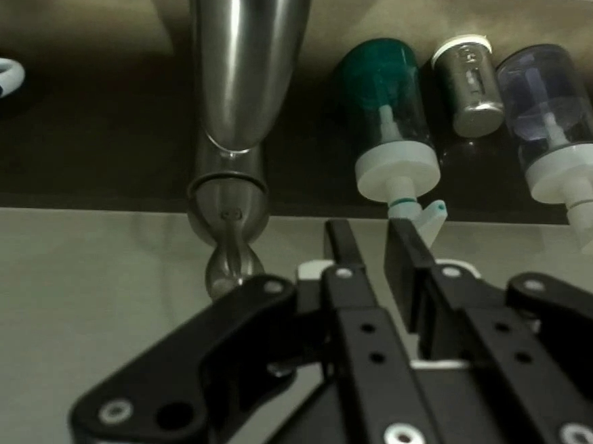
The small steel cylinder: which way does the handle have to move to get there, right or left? right
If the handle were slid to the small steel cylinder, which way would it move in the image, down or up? up
